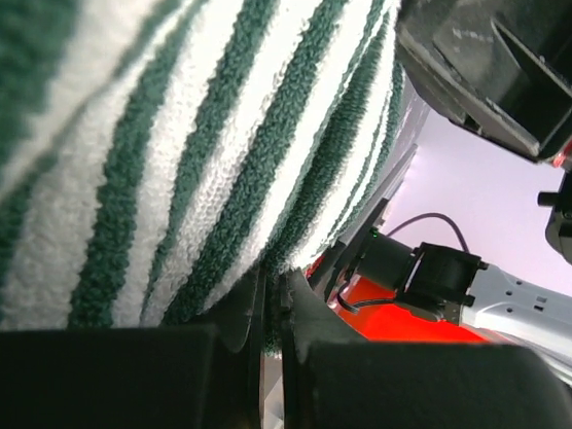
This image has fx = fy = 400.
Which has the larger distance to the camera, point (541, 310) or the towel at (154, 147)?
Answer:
point (541, 310)
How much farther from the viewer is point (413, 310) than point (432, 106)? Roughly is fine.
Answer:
0.29 m
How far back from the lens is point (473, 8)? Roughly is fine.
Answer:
0.12 m
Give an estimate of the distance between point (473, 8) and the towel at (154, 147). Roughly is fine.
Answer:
0.10 m
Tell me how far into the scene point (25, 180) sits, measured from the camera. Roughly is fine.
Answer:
0.06 m
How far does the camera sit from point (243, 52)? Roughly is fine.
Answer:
0.08 m
